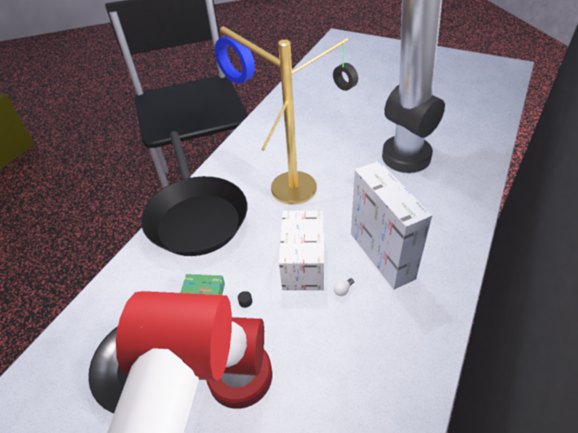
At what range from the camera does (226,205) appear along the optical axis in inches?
42.76

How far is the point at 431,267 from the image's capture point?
0.929m

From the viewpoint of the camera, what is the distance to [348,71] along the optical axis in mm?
915

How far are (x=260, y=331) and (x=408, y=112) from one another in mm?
625

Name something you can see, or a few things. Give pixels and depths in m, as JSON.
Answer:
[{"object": "cylinder", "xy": [244, 299], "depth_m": 0.878}, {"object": "box", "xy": [388, 224], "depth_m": 0.815}]

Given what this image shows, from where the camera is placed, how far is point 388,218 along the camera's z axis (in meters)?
0.807

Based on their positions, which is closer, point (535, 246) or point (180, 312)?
point (180, 312)

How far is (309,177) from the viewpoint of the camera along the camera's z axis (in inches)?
44.34

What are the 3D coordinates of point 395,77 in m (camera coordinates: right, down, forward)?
(0.350, -0.457, 1.465)

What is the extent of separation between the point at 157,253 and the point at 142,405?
2.053 feet

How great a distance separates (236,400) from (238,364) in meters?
0.104

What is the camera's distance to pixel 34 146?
2.585m

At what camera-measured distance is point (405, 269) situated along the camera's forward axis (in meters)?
0.861

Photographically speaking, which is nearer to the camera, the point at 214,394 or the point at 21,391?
the point at 214,394

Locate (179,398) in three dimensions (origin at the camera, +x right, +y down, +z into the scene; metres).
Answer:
(-0.101, 0.168, 0.416)

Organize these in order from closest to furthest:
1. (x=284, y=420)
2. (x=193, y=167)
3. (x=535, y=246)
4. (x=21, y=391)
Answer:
1. (x=284, y=420)
2. (x=21, y=391)
3. (x=535, y=246)
4. (x=193, y=167)

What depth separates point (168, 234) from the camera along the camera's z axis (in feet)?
3.381

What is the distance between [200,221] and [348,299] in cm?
39.4
